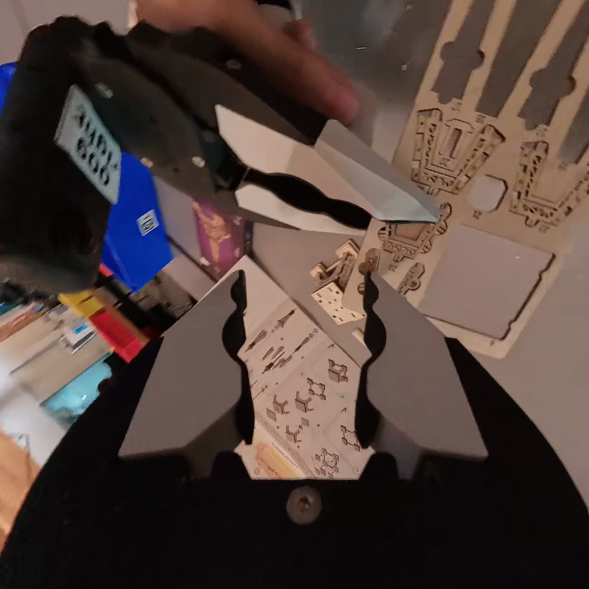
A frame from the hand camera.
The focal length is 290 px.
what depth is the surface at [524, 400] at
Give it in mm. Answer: 273 mm.
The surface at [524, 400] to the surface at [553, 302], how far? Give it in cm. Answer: 12.7 cm.
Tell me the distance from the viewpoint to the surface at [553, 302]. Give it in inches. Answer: 7.9 in.
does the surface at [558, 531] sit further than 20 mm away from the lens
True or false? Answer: True.
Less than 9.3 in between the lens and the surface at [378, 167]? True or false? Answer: True.
